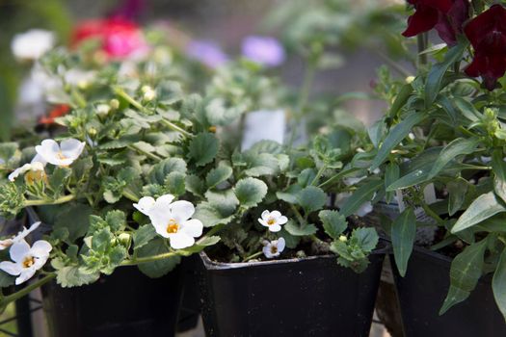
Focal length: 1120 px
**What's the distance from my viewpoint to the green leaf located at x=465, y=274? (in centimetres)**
50.1

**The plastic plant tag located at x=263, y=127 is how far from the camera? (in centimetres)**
67.8

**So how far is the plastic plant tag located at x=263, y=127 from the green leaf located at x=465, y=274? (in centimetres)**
21.0

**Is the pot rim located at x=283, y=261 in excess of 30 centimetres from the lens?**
yep

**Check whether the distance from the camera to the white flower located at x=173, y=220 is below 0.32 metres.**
nope

